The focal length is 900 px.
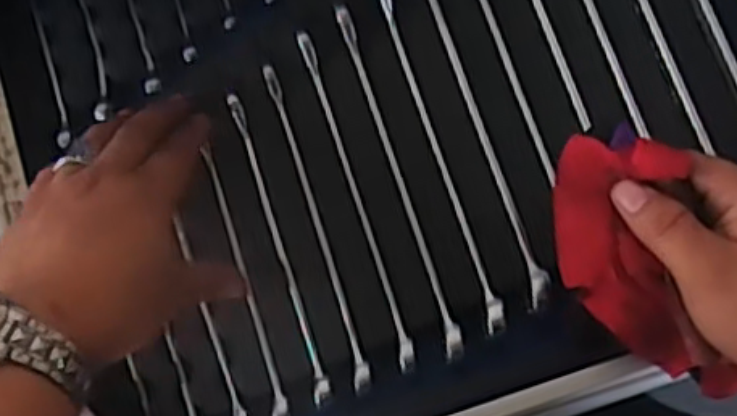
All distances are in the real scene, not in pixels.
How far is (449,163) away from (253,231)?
0.116 meters

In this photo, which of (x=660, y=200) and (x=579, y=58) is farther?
(x=579, y=58)

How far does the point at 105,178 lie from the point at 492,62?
0.748ft

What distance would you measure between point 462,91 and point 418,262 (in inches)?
4.05

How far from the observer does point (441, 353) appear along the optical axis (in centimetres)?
48.3

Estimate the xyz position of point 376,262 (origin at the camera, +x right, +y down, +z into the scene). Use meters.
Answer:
(0.004, 0.030, 0.497)

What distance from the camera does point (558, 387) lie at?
0.474 m

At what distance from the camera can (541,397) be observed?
0.474m

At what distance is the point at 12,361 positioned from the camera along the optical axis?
14.19 inches

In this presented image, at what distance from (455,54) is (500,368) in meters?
0.181

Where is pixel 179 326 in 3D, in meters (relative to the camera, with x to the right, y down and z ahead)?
(-0.103, 0.065, 0.490)

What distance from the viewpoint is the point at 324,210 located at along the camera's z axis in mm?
503

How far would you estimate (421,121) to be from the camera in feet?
1.684

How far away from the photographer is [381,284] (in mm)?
494

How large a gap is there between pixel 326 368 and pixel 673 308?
0.591 ft

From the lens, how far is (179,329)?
0.490 meters

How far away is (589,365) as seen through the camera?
1.550ft

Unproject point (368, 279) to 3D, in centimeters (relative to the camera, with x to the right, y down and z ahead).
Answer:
(0.0, 3.9, 49.5)

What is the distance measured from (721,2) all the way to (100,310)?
380mm

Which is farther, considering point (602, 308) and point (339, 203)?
point (339, 203)

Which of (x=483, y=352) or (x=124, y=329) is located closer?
(x=124, y=329)
